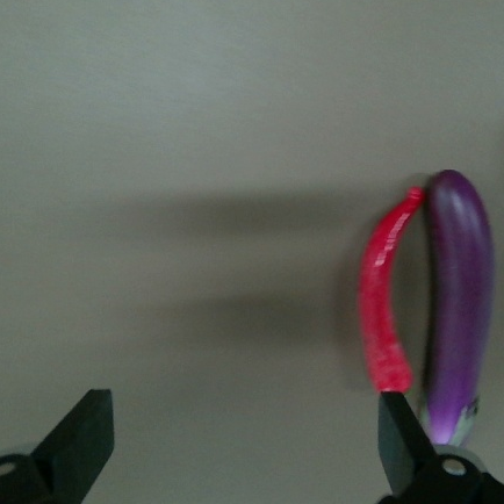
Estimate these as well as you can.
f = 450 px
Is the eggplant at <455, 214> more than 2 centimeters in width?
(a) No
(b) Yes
b
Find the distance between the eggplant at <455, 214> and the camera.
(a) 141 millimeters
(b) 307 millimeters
b
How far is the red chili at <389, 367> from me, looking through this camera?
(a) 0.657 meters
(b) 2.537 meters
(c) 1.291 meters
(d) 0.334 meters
d
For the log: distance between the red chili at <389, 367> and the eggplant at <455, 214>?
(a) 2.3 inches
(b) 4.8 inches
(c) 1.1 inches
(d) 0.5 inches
b
